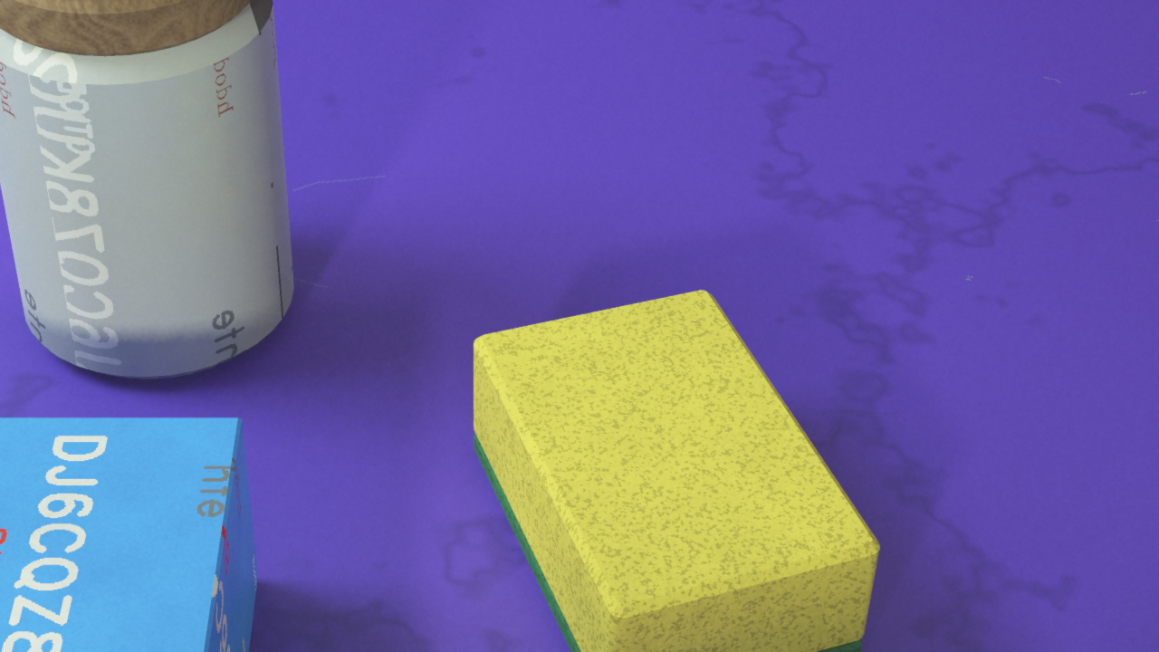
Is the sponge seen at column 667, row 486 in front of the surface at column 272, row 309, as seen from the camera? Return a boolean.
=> true
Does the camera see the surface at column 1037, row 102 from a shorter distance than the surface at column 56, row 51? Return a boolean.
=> false
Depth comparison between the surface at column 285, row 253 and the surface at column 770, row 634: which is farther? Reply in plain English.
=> The surface at column 285, row 253, by depth.
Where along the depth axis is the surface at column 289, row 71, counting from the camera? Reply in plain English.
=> Roughly 67.6 centimetres from the viewpoint.
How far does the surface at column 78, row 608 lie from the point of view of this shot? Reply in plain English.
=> 40.8 centimetres.
